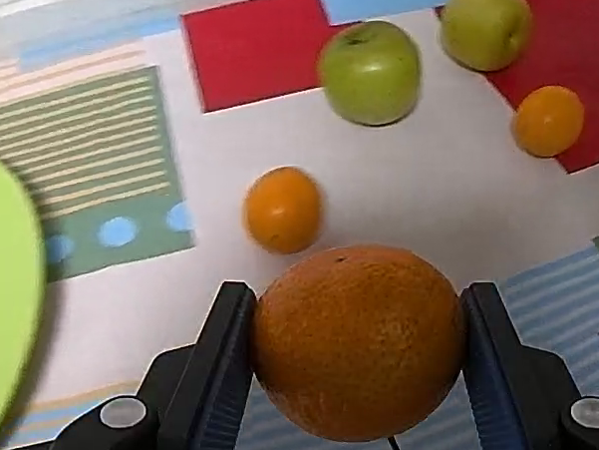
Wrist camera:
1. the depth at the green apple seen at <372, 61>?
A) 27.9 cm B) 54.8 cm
A
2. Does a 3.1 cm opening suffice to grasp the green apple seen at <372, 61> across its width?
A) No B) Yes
A
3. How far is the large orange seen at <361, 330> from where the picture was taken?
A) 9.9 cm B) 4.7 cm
A
